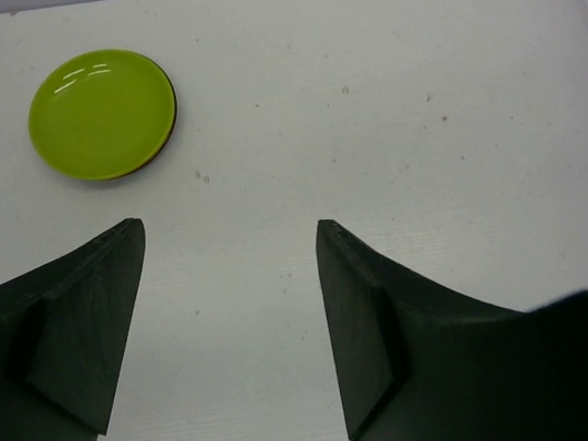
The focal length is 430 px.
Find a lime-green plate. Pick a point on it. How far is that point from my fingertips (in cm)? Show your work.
Where the fingertips would meet: at (228, 228), depth ≈ 14.9 cm
Lime-green plate: at (103, 111), depth ≈ 46.0 cm
Forward = object depth - fingertip depth = 46.0 - 14.9 = 31.1 cm
Right of the fingertips ≈ -14.5 cm
Down from the fingertips ≈ -9.0 cm
Total distance = √(forward² + right² + down²) = √(31.1² + (-14.5)² + (-9.0)²) = 35.5 cm
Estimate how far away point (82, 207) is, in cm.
44.4
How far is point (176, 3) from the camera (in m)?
0.511
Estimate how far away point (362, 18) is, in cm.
49.5
